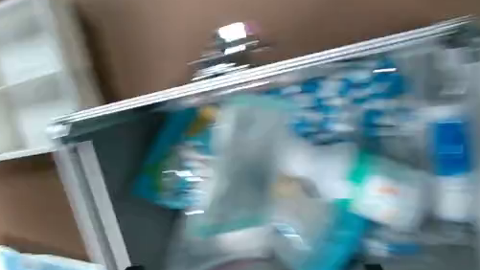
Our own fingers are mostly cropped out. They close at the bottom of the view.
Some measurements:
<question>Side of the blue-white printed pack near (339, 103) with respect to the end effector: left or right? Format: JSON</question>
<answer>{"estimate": "right"}</answer>
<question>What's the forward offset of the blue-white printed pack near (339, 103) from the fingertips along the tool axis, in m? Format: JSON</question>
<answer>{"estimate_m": 0.121}</answer>
